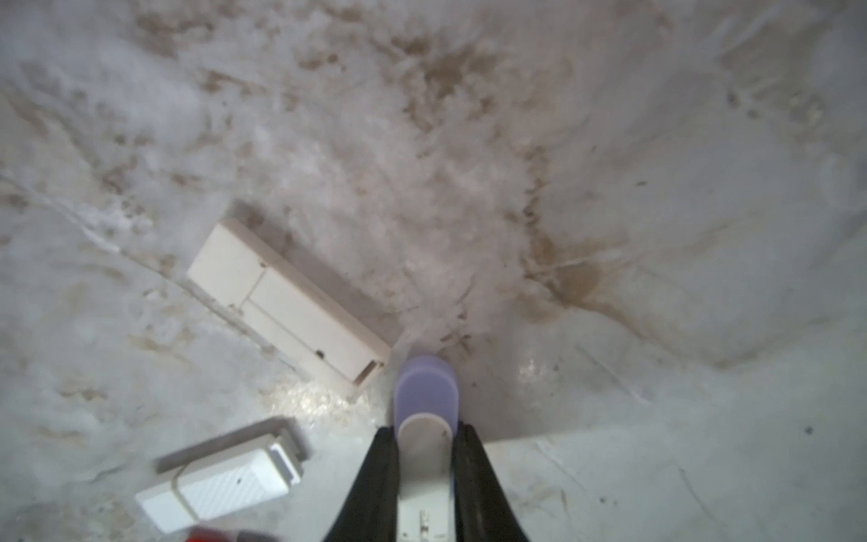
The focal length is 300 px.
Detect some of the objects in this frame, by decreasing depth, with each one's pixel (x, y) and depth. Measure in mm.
- white plastic device: [263, 469], 96 mm
- white plastic device: [425, 507], 85 mm
- white plastic device: [246, 276], 80 mm

